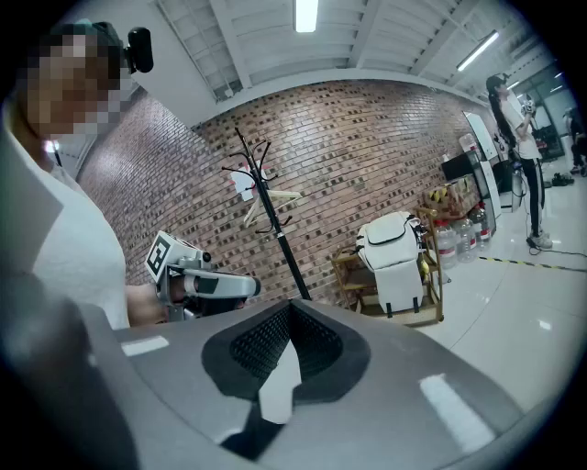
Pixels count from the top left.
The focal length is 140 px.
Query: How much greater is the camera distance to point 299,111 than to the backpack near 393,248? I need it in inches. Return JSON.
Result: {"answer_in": 19.4}
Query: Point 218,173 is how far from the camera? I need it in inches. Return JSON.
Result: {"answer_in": 46.5}
